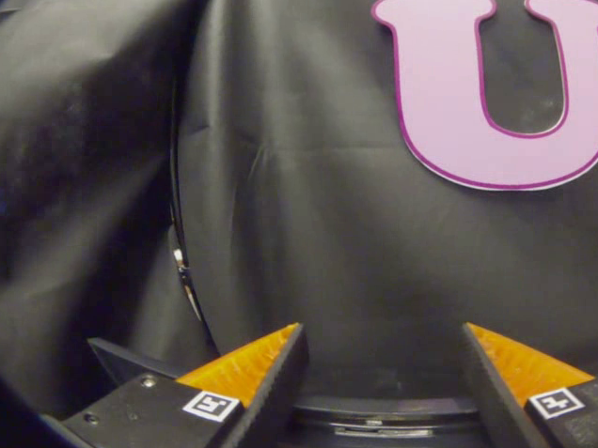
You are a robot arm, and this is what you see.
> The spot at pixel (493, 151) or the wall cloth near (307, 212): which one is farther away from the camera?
the wall cloth near (307, 212)
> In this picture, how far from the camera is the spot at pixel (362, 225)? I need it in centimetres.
approx. 35.8 cm
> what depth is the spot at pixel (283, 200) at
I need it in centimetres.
approx. 37.2 cm
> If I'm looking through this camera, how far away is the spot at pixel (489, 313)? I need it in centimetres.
approx. 32.2 cm
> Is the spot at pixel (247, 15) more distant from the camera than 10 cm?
yep
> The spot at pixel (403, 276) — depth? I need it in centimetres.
approx. 35.4 cm
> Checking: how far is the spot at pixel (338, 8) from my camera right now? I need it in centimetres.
approx. 30.4 cm
